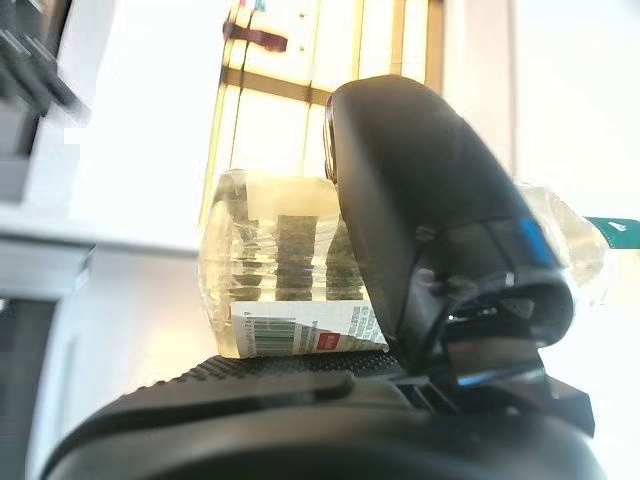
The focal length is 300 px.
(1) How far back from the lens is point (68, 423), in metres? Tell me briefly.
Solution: The z-distance from the camera to point (68, 423) is 0.296 metres.
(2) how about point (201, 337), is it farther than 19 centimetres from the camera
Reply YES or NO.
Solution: YES.
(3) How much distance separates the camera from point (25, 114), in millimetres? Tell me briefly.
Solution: The distance from the camera to point (25, 114) is 277 millimetres.
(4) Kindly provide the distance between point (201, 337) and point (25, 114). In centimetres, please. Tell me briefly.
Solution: Point (201, 337) and point (25, 114) sit about 26.6 centimetres from each other.
